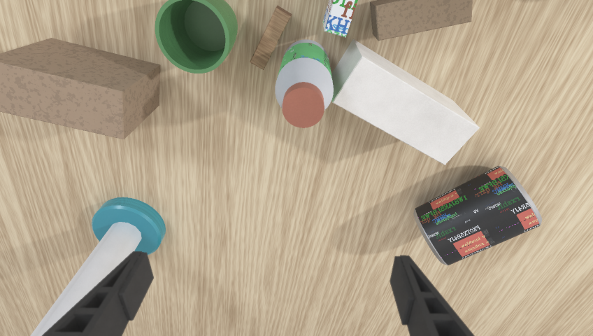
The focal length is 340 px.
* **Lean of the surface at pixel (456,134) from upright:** 90°
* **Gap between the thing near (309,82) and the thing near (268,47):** 1.1 centimetres
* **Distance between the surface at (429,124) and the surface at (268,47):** 16.2 centimetres
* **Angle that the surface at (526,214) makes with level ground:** 13°
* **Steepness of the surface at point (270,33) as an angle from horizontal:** 0°
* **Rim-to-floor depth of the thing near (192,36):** 5.4 centimetres
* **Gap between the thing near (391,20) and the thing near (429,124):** 1.3 centimetres
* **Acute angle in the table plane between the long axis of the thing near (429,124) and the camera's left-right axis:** 29°
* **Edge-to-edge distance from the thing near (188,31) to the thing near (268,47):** 2.0 centimetres
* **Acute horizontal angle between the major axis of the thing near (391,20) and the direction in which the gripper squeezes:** 12°
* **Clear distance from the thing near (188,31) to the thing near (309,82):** 4.5 centimetres
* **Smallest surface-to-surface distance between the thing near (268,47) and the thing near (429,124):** 6.2 centimetres
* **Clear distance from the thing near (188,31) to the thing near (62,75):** 3.8 centimetres
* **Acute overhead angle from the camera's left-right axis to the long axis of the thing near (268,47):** 61°
